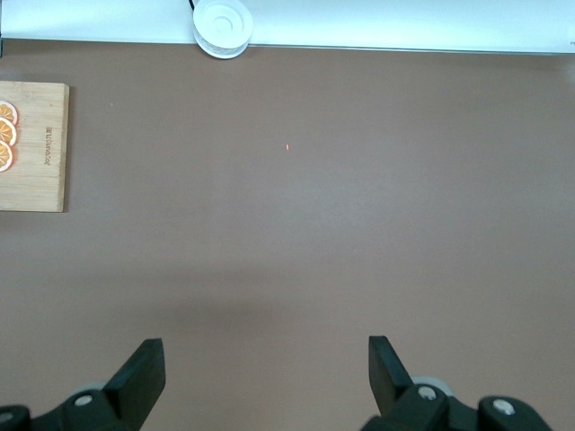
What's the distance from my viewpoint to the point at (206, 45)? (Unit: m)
Its depth is about 0.628 meters.

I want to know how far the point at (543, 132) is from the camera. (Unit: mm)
The depth is 656 millimeters.

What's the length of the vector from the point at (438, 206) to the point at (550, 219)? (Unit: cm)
Straight line: 21.5 centimeters.

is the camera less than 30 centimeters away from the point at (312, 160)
no

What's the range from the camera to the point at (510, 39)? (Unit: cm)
Looks like 65.0 centimeters.

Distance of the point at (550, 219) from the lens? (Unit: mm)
Depth: 653 millimeters.

